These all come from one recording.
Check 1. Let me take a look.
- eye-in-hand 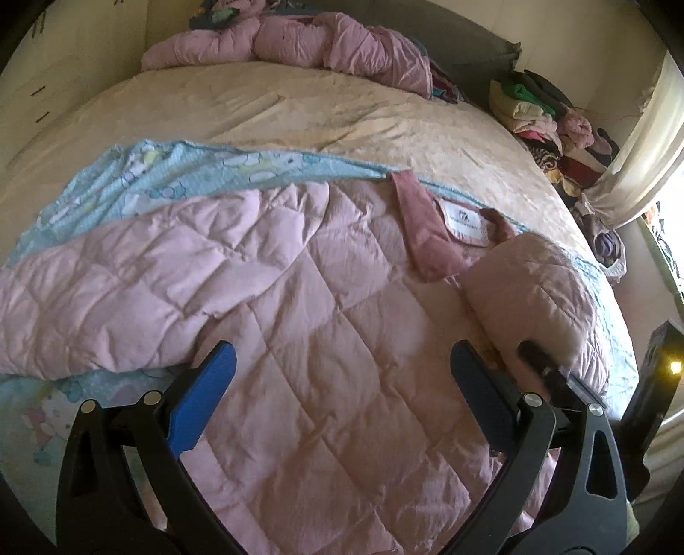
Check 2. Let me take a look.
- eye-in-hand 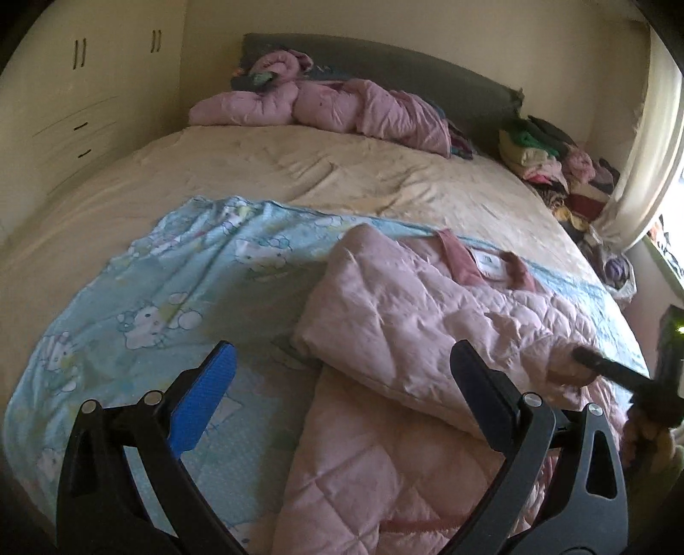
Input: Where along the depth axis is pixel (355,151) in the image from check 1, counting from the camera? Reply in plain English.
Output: I'd say 44.4 cm.
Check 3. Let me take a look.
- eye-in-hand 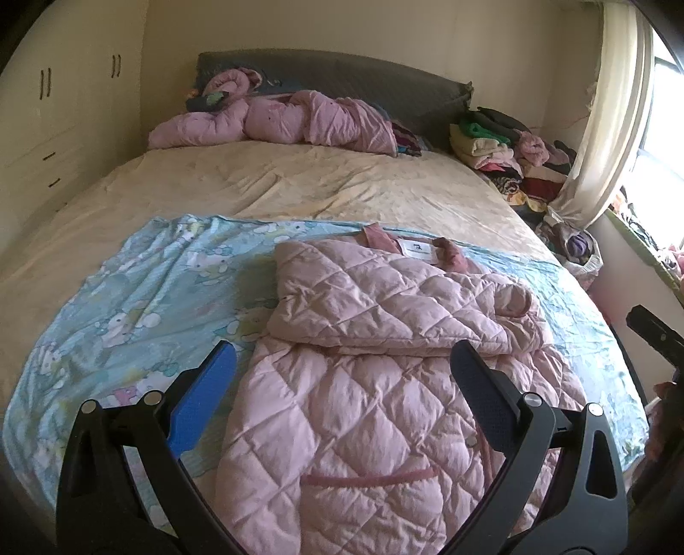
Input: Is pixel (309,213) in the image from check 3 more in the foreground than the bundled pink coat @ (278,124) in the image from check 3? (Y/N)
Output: Y
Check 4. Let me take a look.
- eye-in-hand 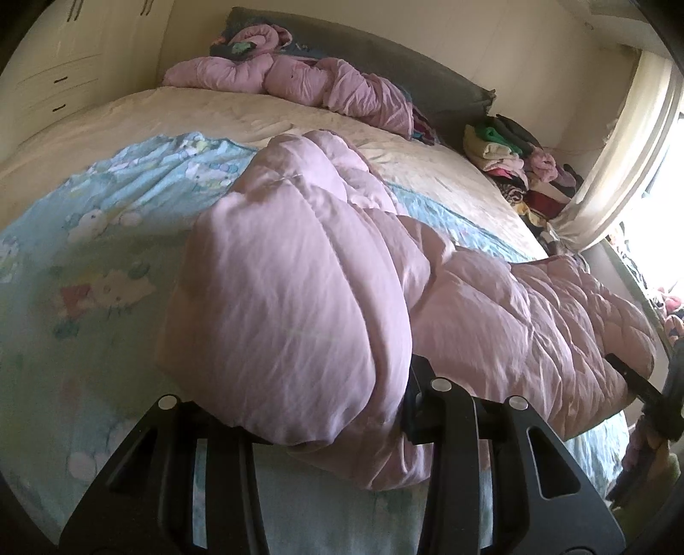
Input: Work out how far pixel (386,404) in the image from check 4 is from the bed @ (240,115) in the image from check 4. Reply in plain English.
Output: 89.8 cm or so.
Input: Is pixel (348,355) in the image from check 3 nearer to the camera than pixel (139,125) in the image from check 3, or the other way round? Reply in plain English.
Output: Looks like pixel (348,355) in the image from check 3.
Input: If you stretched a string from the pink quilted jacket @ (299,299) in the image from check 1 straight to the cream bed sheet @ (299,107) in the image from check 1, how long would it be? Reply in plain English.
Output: Close to 53.7 cm.
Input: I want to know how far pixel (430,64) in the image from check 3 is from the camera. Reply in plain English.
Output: 152.2 cm, roughly.
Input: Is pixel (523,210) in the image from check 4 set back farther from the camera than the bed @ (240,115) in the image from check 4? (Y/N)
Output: Y
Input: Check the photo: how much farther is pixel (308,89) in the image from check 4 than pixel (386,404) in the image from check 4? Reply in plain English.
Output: It's 96.5 cm farther away.
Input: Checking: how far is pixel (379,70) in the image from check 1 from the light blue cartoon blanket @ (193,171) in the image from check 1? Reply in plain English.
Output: Estimated: 95.4 cm.
